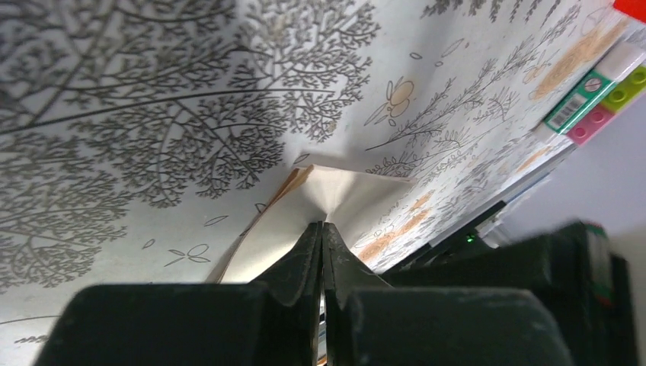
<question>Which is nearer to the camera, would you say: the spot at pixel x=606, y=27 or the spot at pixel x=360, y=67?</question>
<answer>spot at pixel x=360, y=67</answer>
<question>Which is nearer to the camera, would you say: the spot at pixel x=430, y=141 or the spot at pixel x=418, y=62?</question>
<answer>spot at pixel x=418, y=62</answer>
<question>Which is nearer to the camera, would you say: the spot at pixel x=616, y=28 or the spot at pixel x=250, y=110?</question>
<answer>spot at pixel x=250, y=110</answer>
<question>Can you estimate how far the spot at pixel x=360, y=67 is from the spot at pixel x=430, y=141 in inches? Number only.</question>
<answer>3.2</answer>
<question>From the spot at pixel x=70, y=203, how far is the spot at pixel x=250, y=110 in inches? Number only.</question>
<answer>1.7</answer>
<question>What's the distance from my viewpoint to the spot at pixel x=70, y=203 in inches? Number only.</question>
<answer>2.6</answer>
